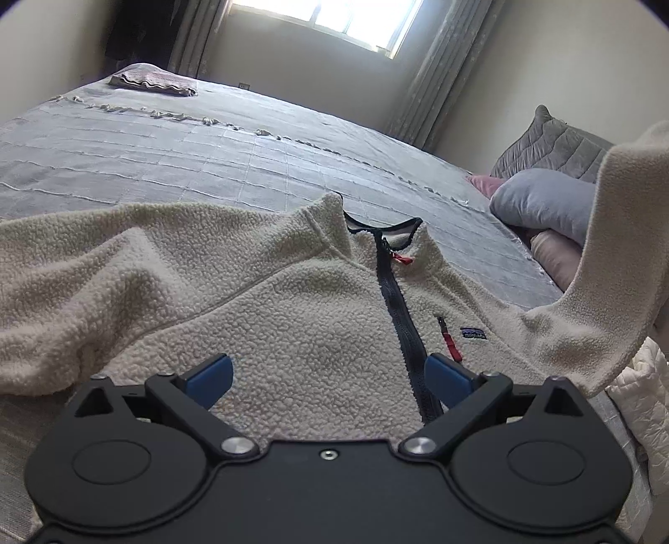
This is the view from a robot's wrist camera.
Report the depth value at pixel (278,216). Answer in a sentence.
It's about 14.2 inches away.

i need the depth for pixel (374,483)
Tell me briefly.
Maybe 2.0 inches.

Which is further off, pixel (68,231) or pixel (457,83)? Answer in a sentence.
Pixel (457,83) sits farther back.

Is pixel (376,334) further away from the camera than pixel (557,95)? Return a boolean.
False

